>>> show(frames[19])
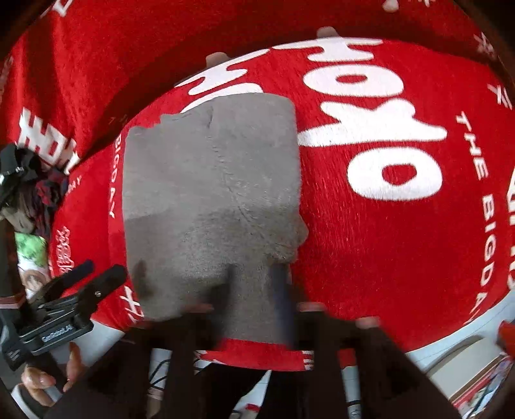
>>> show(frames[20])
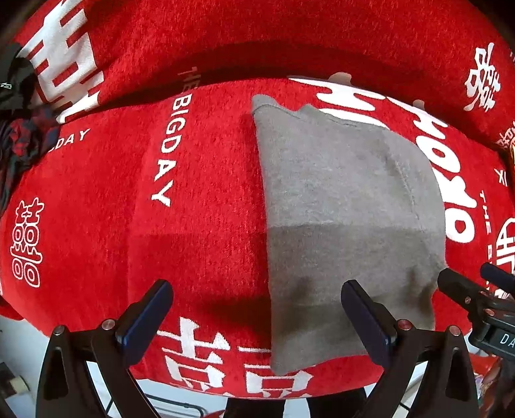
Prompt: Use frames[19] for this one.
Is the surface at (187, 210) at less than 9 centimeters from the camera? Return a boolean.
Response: False

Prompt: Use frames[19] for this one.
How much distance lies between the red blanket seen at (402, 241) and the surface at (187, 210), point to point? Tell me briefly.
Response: Best guess: 23.0 centimeters.

